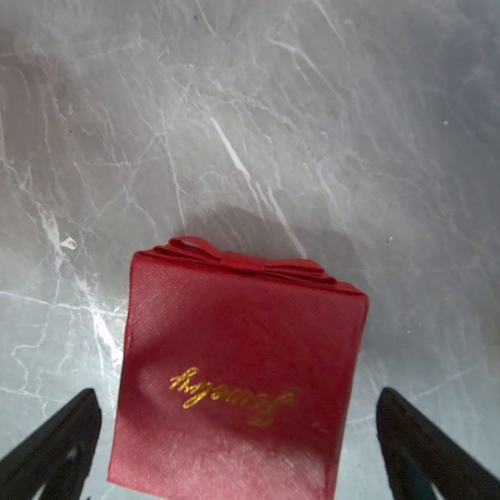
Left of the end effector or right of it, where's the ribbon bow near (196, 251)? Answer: The answer is left.
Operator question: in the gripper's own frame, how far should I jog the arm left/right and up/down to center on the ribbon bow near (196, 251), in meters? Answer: Move 0.016 meters left and 0.037 meters up.
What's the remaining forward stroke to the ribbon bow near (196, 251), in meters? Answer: Roughly 0.033 meters ahead of the tips.
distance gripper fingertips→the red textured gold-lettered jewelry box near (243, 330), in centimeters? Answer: Looks like 2.2 centimeters.
